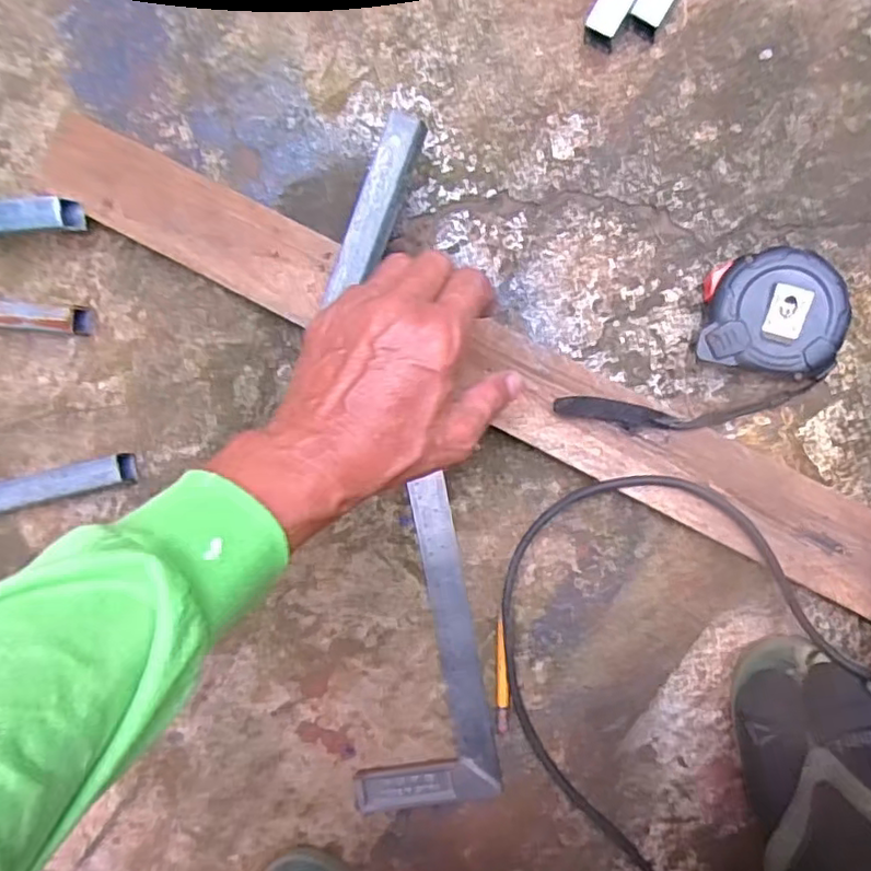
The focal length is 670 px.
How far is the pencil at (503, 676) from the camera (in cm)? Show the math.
Opposite edges: (498, 622), (504, 733)
Actual size parallel to the image plane ≈ 7.6 cm
Apparent size = √((504 - 498)² + (733 - 622)²) = 111 px
Distance = focal length · actual size / apparent size = 670 · 7.6 / 111 = 45.9 cm
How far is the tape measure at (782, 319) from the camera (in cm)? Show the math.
Opposite edges: (703, 311), (851, 311)
Actual size parallel to the image plane ≈ 9.2 cm
Apparent size = 851 - 703 = 148 px
Distance = focal length · actual size / apparent size = 670 · 9.2 / 148 = 41.6 cm
